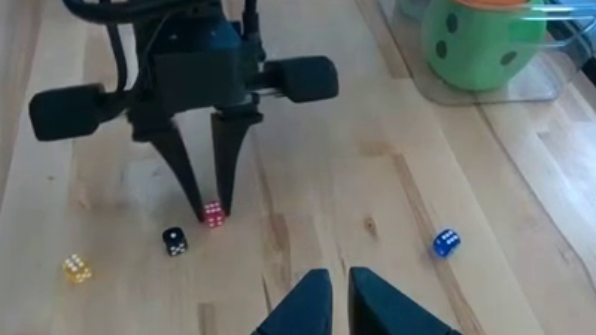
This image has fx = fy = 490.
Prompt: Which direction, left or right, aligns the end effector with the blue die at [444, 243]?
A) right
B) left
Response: A) right

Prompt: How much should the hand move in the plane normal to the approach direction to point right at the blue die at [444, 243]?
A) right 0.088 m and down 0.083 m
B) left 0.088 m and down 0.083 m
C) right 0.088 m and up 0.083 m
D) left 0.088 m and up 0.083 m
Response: A) right 0.088 m and down 0.083 m

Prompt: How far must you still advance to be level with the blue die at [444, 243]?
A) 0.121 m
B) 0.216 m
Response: B) 0.216 m

